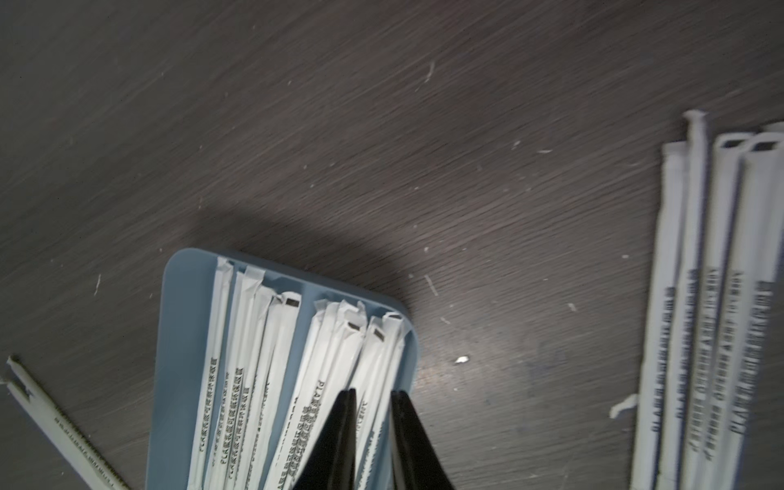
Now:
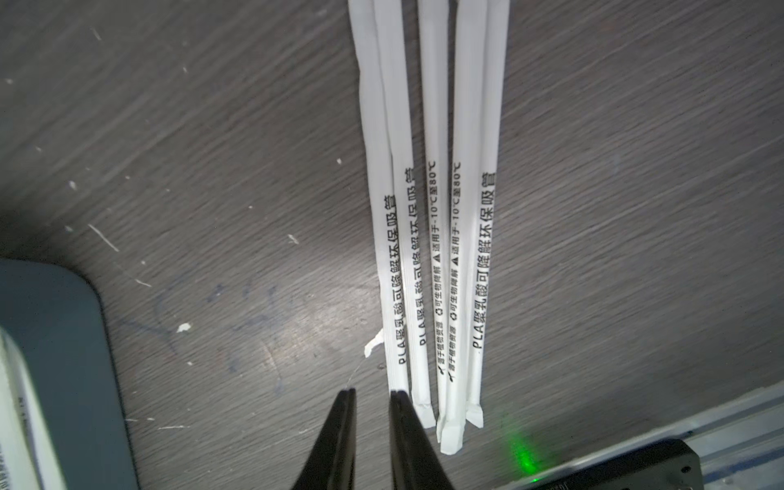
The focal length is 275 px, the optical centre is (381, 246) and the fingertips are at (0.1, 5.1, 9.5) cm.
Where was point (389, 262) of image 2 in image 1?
[659, 338]
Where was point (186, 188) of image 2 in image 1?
[502, 261]
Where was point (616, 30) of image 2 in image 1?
out of view
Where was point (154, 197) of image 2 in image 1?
[477, 264]
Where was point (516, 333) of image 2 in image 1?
out of view
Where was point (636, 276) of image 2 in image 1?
out of view
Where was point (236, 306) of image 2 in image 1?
[509, 351]
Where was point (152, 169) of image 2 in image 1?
[483, 246]
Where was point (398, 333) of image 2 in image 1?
[656, 401]
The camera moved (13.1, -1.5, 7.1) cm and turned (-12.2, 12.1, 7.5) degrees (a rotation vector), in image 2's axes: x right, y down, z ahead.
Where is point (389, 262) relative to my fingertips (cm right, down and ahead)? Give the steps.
Same point in image 1: (659, 338)
Lens distortion: small
Without the rotation = (659, 338) rotated by (12.2, -12.1, -7.5) degrees = (559, 241)
Shift in x = 559 - 389 = 170 px
Pixels from centre = 559 - 381 = 178 px
Depth = (focal length * move right - pixels from centre * move ahead) / shift = (275 * 13.1 - 178 * 7.1) / 170 = (3602.5 - 1263.8) / 170 = 2338.7 / 170 = 13.8 cm
Right of the camera = (x - centre x) * depth / focal length = (389 - 381) * 13.8 / 275 = 0.4 cm
Down from the camera = (y - centre y) * depth / focal length = (262 - 246) * 13.8 / 275 = 0.8 cm
From the fingertips = (right, down, depth) - fingertips = (0.4, 0.8, 13.8) - (0.1, 5.1, 9.5) = (0.3, -4.3, 4.3) cm
Between the fingers? no
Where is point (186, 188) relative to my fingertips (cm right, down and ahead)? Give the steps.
Same point in image 1: (502, 261)
Lens distortion: small
Without the rotation = (502, 261) rotated by (12.2, -12.1, -7.5) degrees = (436, 191)
Shift in x = 436 - 186 = 250 px
Pixels from centre = 436 - 381 = 55 px
Depth = (focal length * move right - pixels from centre * move ahead) / shift = (275 * 13.1 - 55 * 7.1) / 250 = (3602.5 - 390.5) / 250 = 3212 / 250 = 12.8 cm
Right of the camera: about -9.1 cm
Down from the camera: about -2.5 cm
From the fingertips = (right, down, depth) - fingertips = (-9.1, -2.5, 12.8) - (0.1, 5.1, 9.5) = (-9.2, -7.6, 3.3) cm
Between the fingers? no
